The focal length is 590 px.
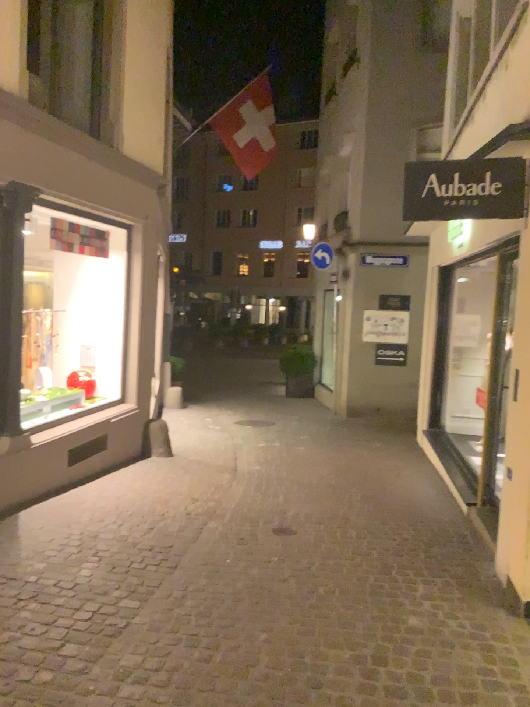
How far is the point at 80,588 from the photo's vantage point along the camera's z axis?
3422 millimetres

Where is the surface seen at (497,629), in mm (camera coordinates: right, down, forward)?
(1231, 1500, 3125)

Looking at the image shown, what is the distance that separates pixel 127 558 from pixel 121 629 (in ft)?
3.06

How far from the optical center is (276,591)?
3.52m

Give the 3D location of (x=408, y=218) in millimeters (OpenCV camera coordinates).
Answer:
(926, -817, 3787)

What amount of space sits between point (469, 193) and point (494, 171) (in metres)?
0.21

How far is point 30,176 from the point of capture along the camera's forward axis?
4.52m

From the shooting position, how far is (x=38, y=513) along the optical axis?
4.67 meters

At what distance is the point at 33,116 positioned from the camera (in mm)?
4492

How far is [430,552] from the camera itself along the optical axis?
13.7ft

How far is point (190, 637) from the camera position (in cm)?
295

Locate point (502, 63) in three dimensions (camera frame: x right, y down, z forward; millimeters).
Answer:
(1765, -2088, 4375)

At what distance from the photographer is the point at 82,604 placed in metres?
3.23

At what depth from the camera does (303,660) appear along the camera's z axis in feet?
9.12

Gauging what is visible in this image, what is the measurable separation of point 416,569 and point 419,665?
3.84 feet
